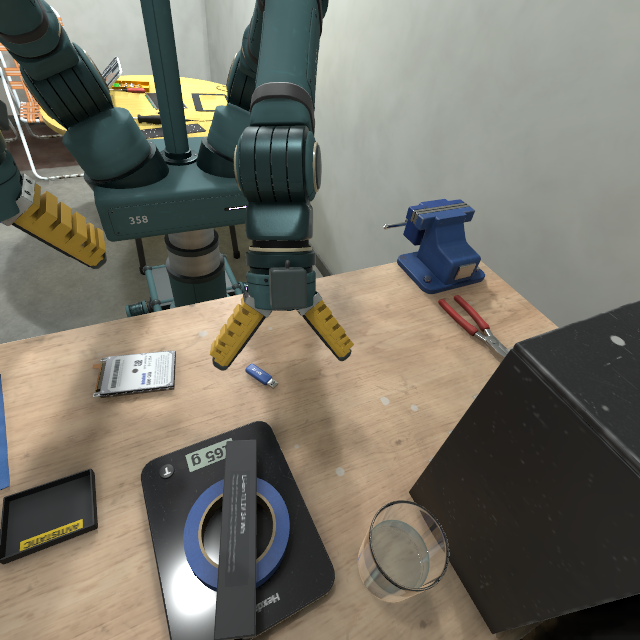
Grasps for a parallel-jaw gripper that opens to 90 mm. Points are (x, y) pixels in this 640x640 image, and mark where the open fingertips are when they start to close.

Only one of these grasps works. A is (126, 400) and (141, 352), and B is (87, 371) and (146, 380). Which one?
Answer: A

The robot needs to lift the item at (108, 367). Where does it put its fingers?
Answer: [[130, 400], [136, 352]]

